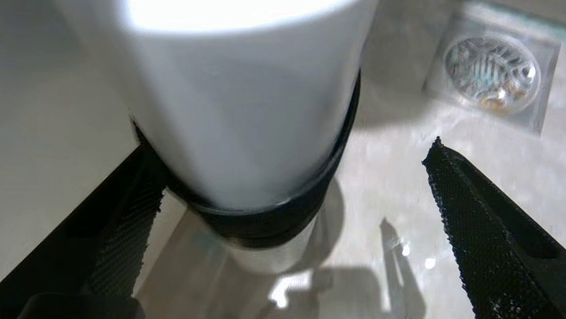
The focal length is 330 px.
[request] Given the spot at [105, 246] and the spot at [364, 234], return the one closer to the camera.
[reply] the spot at [105, 246]
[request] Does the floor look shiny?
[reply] Yes, it does.
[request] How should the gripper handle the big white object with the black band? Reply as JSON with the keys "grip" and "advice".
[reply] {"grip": "gentle but firm", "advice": "Close the fingers evenly around its sides and keep it steady, as the floor looks wet."}
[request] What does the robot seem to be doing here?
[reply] Handling a white object
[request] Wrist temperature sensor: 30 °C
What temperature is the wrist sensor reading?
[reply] The wrist sensor is reading 30 °C.
